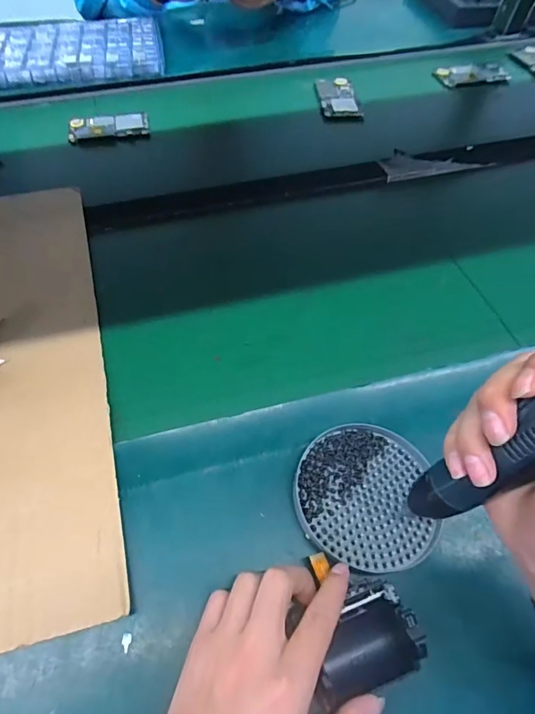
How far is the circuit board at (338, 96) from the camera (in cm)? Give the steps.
Endpoints: (314, 82), (362, 117)
True size ≈ 10.0 cm
Apparent size = √((362 - 314)² + (117 - 82)²) = 59 px
Focal length ≈ 430 px
Depth = focal length · true size / apparent size = 430 · 10.0 / 59 = 72.9 cm
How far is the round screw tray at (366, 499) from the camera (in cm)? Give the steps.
Endpoints: (366, 424), (367, 574)
True size ≈ 12.4 cm
Apparent size = √((367 - 366)² + (574 - 424)²) = 150 px
Depth = focal length · true size / apparent size = 430 · 12.4 / 150 = 35.5 cm
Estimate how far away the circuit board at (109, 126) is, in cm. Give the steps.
Endpoints: (68, 132), (148, 124)
True size ≈ 12.8 cm
Apparent size = √((148 - 68)² + (132 - 124)²) = 80 px
Depth = focal length · true size / apparent size = 430 · 12.8 / 80 = 68.8 cm
